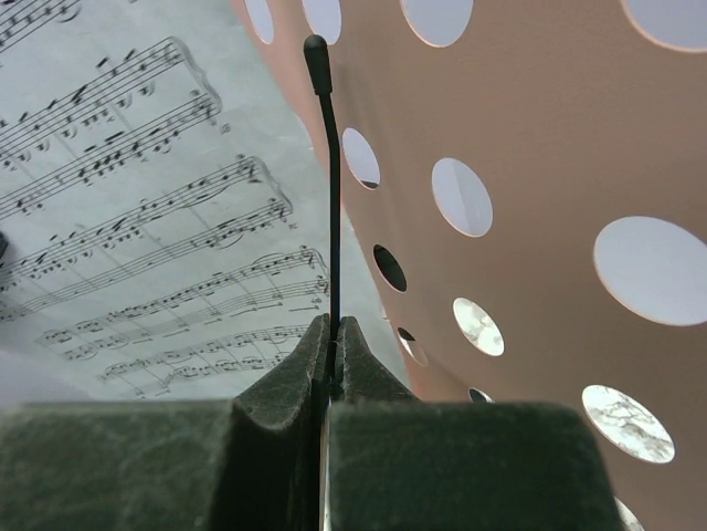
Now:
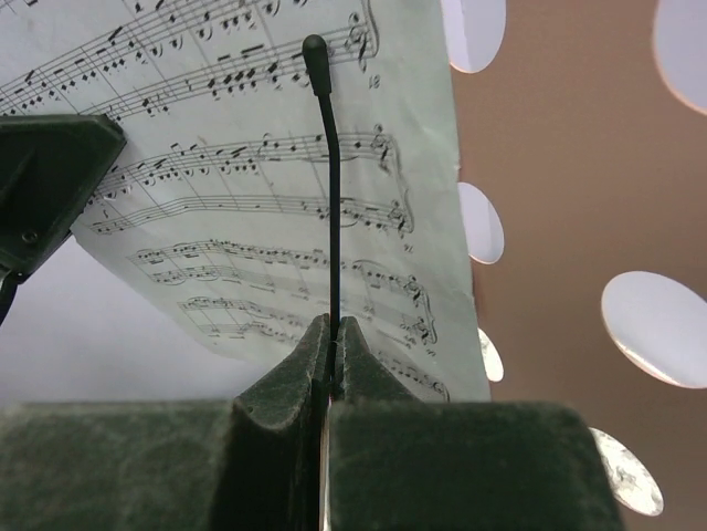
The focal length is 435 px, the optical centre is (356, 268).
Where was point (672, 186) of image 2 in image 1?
[548, 213]
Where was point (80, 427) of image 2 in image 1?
on the gripper
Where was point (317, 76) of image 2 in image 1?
moved
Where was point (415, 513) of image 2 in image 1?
on the gripper
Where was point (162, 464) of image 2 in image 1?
on the gripper
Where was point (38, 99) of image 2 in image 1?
out of view
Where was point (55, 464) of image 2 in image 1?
on the gripper
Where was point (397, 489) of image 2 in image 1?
on the gripper
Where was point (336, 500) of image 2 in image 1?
on the gripper
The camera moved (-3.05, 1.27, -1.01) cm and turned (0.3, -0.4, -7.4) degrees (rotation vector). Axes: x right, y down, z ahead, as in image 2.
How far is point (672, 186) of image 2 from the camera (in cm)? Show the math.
In image 1: (548, 213)
Lens distortion: small
Without the rotation = (548, 213) rotated by (-0.3, 0.4, 7.4) degrees = (557, 241)
Disparity in x = 557 − 672 = -115 px
Pixels from centre = 557 − 356 = 201 px
Depth = (focal length × move right − pixels from centre × move ahead) ÷ disparity = (435 × (-3.05) − 201 × (-1.01)) ÷ (-115) = (-1326.75 − (-203.01)) ÷ (-115) = -1123.74 ÷ (-115) = 9.8 cm
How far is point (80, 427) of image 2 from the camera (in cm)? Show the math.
In image 1: it moves with the camera, so can't triangulate
Depth ≈ 3.3 cm
